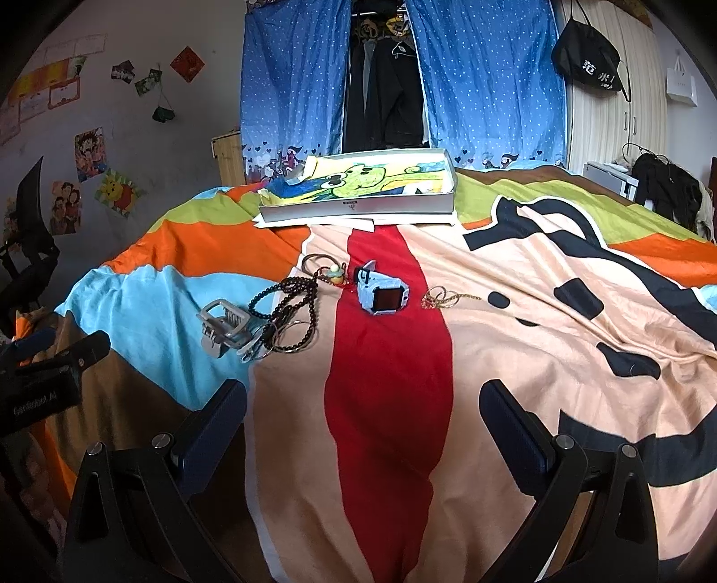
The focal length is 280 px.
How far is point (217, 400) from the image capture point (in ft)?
0.282

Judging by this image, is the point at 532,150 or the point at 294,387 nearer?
the point at 294,387

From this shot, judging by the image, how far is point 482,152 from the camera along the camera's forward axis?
3.294ft

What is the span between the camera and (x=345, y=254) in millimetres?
420

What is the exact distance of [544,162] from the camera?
24.18 inches

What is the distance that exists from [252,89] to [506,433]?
5.530 ft

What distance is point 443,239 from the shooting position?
397 mm

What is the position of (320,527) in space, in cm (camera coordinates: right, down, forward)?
(-2.6, 15.1, 13.9)

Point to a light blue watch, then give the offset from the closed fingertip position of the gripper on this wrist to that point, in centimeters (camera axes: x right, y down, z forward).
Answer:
(380, 294), offset (2.3, -4.6, 18.2)

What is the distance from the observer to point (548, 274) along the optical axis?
0.308 metres

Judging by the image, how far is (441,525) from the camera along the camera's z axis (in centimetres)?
13.3

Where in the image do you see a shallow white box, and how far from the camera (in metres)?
[359,209], 0.428 metres

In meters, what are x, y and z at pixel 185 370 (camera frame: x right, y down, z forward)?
(-0.186, 0.071, 0.246)

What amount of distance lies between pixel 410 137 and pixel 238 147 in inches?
43.21

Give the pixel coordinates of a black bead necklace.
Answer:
(287, 310)

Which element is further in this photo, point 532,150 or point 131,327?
point 532,150

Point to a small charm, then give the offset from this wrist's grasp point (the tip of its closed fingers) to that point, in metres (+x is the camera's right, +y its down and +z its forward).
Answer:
(334,274), offset (-0.035, -0.076, 0.248)

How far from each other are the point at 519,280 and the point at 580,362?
14.2 cm

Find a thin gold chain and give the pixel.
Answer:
[443, 298]

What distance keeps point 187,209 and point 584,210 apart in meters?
0.944

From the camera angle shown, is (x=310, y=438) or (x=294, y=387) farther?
(x=294, y=387)

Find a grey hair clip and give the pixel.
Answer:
(224, 330)

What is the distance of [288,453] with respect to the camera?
18.1 cm
